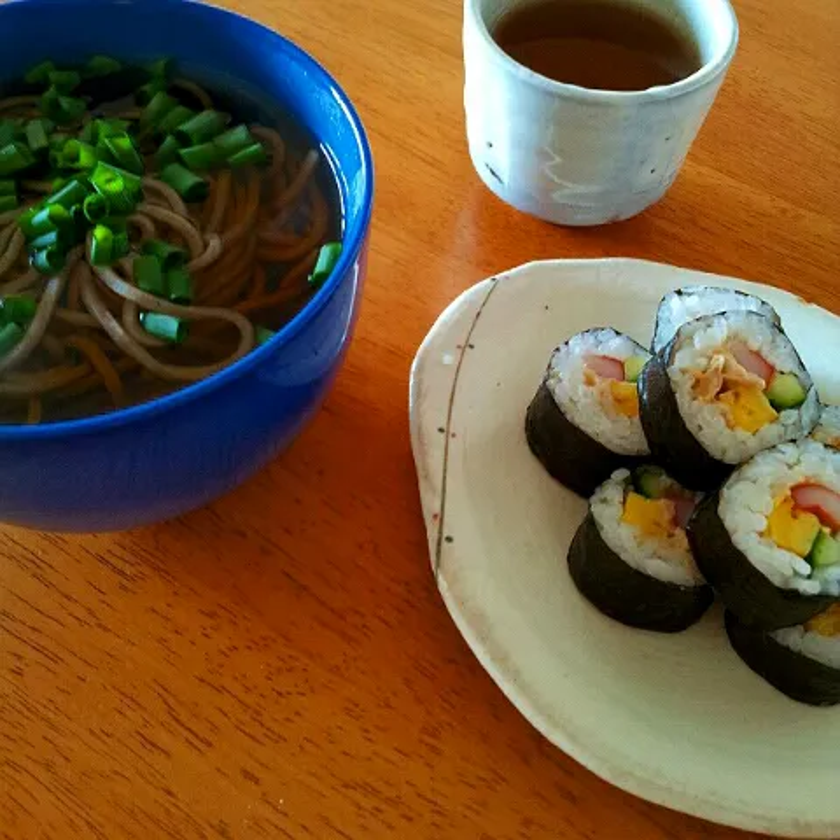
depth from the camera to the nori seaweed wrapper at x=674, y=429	37.7 cm
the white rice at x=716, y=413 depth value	38.0 cm
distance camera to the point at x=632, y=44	46.0 cm
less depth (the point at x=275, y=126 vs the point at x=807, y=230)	the point at x=275, y=126
